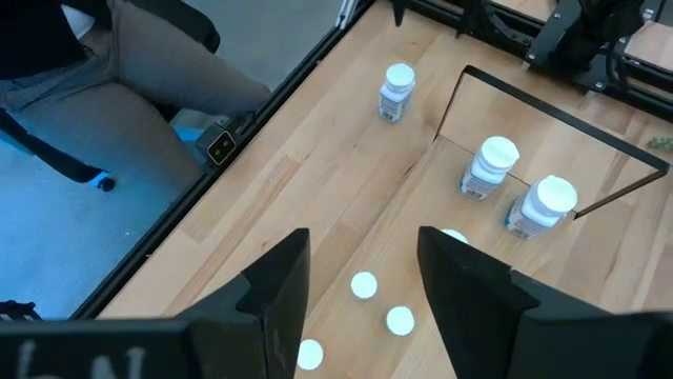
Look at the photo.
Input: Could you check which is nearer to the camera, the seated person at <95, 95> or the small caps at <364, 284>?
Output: the small caps
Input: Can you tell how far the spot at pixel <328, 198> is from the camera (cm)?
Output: ~49.8 centimeters
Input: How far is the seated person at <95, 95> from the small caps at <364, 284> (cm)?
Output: ~56.3 centimeters
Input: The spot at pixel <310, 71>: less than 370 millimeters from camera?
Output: no
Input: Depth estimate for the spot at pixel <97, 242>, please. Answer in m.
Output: ~1.337 meters
